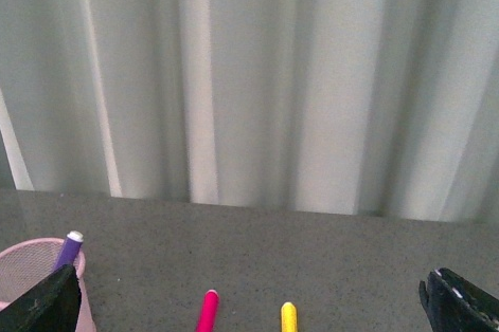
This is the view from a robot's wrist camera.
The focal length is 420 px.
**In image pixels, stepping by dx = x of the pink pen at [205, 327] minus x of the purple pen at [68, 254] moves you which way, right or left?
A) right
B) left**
A

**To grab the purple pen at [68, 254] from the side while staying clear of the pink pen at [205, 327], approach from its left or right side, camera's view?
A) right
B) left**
B

